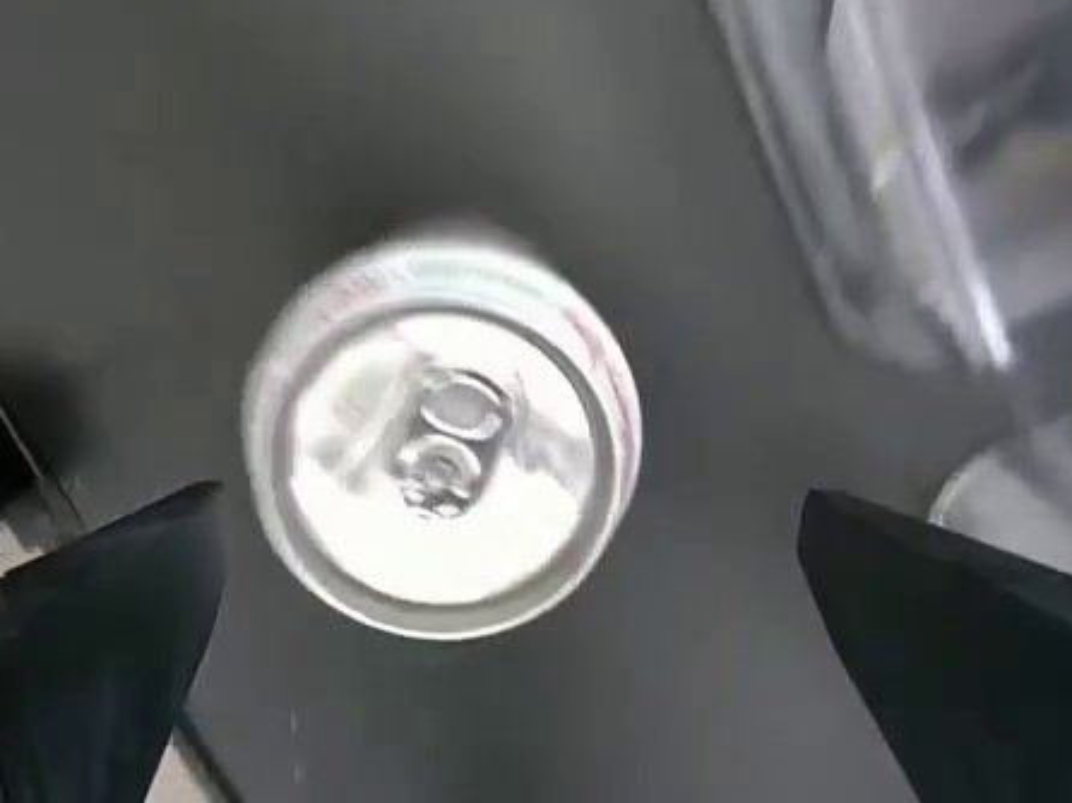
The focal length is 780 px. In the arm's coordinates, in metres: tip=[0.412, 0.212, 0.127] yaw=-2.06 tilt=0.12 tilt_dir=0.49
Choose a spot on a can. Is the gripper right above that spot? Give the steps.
Can: pixel (445, 402)
Where the gripper would land: (522, 454)
Offset right in the image ≈ -0.012 m
Offset up in the image ≈ 0.008 m
Image right, in the arm's axes = (cos(yaw), sin(yaw)) = (cos(-2.06), sin(-2.06)) = (-0.470, -0.883)
Image up, in the arm's axes = (-sin(yaw), cos(yaw)) = (0.883, -0.470)
Move = offset right · image right + offset up · image up = -0.012 · (-0.470, -0.883) + 0.008 · (0.883, -0.470) = (0.013, 0.007) m
New position = tip + move = (0.412, 0.212) + (0.013, 0.007) = (0.425, 0.219) m
Length of the move = √(0.013² + 0.007²) = 0.015 m
Lined up (within 0.02 m)? 0.015 < 0.02, so yes
